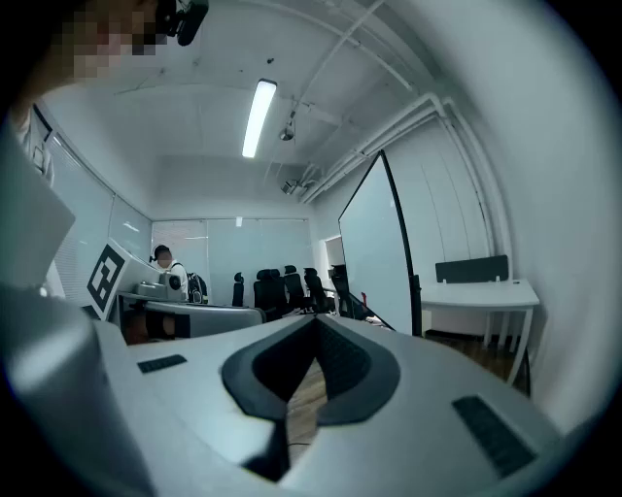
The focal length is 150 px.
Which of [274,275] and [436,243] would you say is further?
[274,275]

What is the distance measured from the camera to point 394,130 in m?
1.509

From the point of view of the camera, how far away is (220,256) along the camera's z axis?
2.730 m

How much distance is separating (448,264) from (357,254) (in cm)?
114.4

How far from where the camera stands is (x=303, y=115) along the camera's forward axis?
2045 mm

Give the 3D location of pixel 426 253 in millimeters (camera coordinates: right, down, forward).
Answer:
(1449, 110, 1602)

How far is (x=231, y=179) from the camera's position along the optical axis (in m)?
2.987

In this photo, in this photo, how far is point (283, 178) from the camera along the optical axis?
360.3 centimetres

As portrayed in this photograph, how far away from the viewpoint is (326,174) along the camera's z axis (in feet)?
9.045

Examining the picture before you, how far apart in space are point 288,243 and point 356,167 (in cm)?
222.0

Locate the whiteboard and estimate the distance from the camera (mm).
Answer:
(374, 253), 843 mm

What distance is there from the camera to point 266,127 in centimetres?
220.3

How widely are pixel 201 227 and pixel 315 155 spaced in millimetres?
2968

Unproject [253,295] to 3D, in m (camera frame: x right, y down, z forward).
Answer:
(-1.282, 1.083, 2.925)

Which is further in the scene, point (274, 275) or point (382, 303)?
point (274, 275)

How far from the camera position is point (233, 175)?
3.009m

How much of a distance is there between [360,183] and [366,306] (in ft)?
2.993
